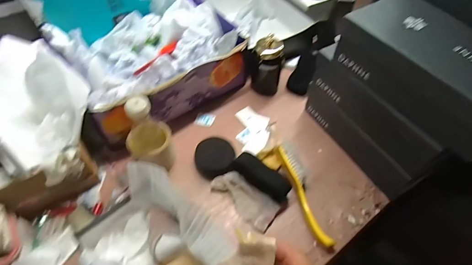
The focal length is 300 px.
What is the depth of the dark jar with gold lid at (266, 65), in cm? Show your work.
Edge pixels: (270, 33), (266, 96)
True span ≈ 15.8 cm
Apparent span = √((270 - 266)² + (96 - 33)²) = 63 px
Depth = focal length × true span / apparent span = 300 × 15.8 / 63 = 75.2 cm
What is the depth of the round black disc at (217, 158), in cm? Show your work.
Edge pixels: (211, 136), (211, 180)
True span ≈ 9.6 cm
Apparent span = 180 - 136 = 44 px
Depth = focal length × true span / apparent span = 300 × 9.6 / 44 = 65.5 cm
